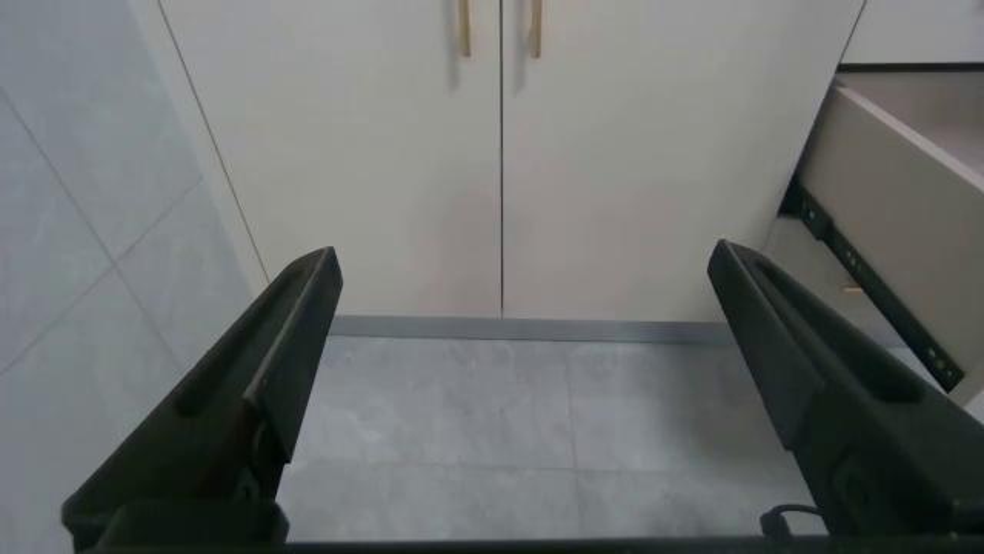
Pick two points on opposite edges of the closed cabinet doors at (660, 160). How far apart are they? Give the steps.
Physical size: about 40.7 cm
Opposite edges: (503, 160), (795, 160)
Apparent size = 795 - 503 = 292 px
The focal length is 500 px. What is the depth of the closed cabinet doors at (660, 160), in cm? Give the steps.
Depth = focal length * physical size / apparent size = 500 * 40.7 / 292 = 69.7 cm
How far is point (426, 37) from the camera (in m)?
0.605
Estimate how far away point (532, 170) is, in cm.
71.8
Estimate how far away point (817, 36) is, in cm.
57.8
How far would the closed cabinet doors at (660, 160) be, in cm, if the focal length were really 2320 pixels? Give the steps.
Depth = focal length * physical size / apparent size = 2320 * 40.7 / 292 = 323.4 cm
